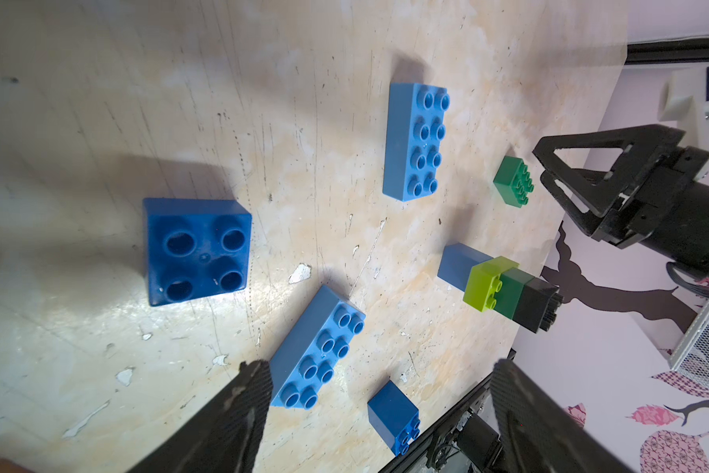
Operator question: how far should I jog the arm left/right and up/down to center on the dark blue square @ (x=197, y=249)? Answer: left 63 mm, up 40 mm
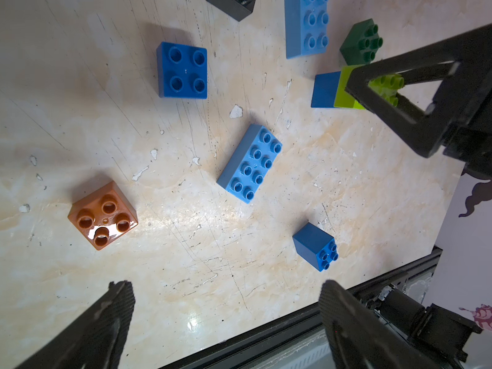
Operator question: how far should I jog the arm left/right and up/down to center on the brown brick? Answer: left 82 mm, up 4 mm
